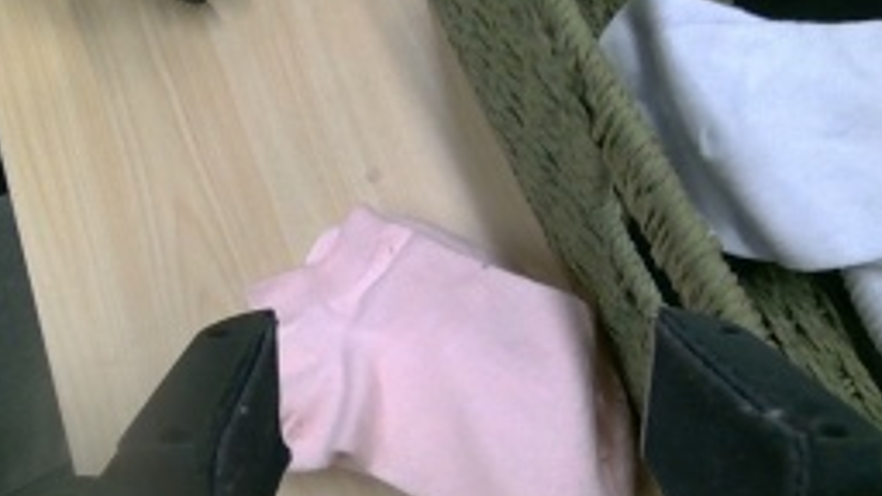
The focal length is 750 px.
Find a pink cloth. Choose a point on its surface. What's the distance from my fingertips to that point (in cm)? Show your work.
Where the fingertips would meet: pixel (457, 363), depth ~ 11.2 cm
Pink cloth: pixel (453, 394), depth ~ 23.9 cm
Forward = object depth - fingertip depth = 23.9 - 11.2 = 12.7 cm
Right of the fingertips ~ 0.9 cm
Down from the fingertips ~ 1.7 cm
Straight-line distance = sqrt(forward**2 + right**2 + down**2) = sqrt(12.7**2 + 0.9**2 + 1.7**2) = 12.8 cm
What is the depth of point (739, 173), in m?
0.22
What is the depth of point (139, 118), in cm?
32.5
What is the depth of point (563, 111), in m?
0.19
